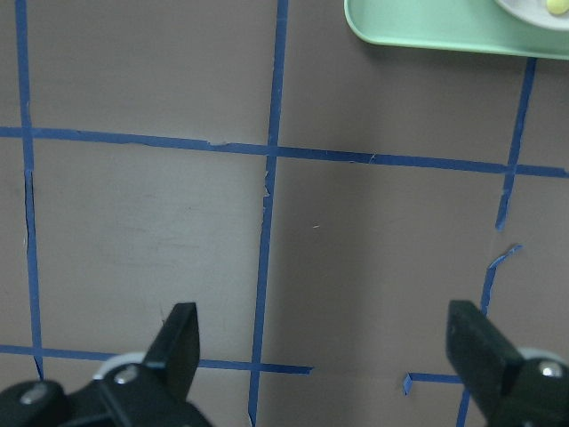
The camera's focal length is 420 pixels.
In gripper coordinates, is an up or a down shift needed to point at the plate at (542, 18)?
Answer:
up
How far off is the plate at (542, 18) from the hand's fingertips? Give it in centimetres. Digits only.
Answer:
37.6
